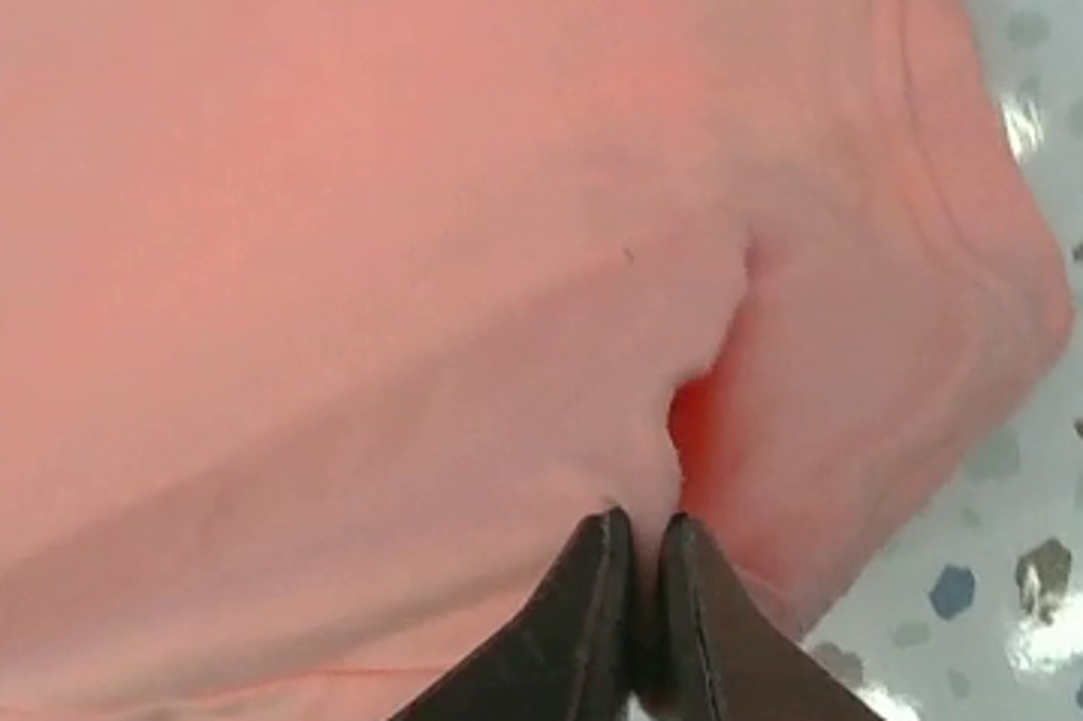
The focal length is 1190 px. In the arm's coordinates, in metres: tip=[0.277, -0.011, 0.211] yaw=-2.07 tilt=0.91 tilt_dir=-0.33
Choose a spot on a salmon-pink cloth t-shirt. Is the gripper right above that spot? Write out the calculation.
Salmon-pink cloth t-shirt: at (309, 131)
Spot straight below the gripper: (784, 478)
Error right in the image: about -0.140 m
Error up in the image: about 0.099 m
Image right, in the arm's axes = (cos(yaw), sin(yaw)) = (cos(-2.07), sin(-2.07)) = (-0.479, -0.878)
Image up, in the arm's axes = (-sin(yaw), cos(yaw)) = (0.878, -0.479)
Move = error right * image right + error up * image up = -0.140 * (-0.479, -0.878) + 0.099 * (0.878, -0.479) = (0.154, 0.075) m
Target = tip + move = (0.277, -0.011) + (0.154, 0.075) = (0.431, 0.064) m
Length of the move = sqrt(0.154^2 + 0.075^2) = 0.171 m
Lined up (within 0.02 m)? 0.171 >= 0.02, so no
